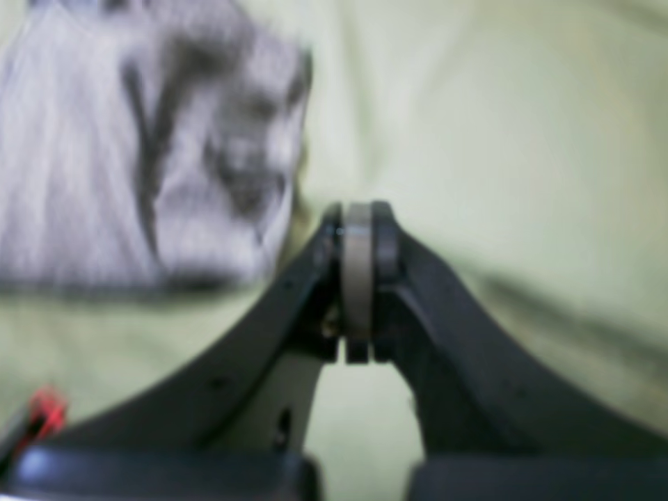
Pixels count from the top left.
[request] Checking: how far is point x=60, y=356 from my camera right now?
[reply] Its depth is about 0.221 m.
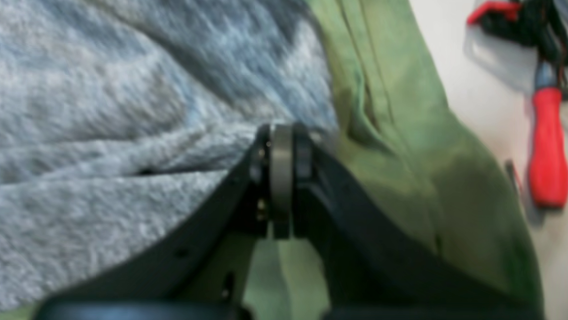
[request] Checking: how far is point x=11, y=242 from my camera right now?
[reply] Its depth is about 0.127 m.
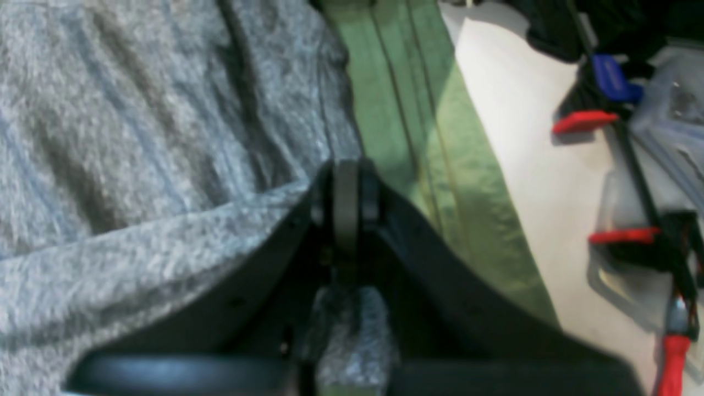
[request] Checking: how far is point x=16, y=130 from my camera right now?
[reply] Its depth is about 0.161 m.
